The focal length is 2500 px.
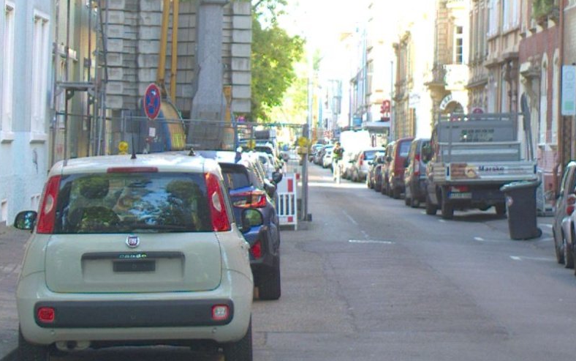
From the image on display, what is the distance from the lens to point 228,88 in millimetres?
49278

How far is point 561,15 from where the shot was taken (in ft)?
237

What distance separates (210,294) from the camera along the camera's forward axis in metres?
16.7

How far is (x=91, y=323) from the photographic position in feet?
54.8

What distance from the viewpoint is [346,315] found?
23.4 meters

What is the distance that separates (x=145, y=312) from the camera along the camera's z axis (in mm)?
16623

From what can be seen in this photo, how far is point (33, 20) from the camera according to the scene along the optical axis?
4114 cm

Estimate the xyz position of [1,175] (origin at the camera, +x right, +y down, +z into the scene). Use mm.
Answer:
(-4265, -71, 37249)

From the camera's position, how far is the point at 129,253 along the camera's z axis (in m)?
16.7

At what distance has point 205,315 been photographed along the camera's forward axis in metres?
16.7
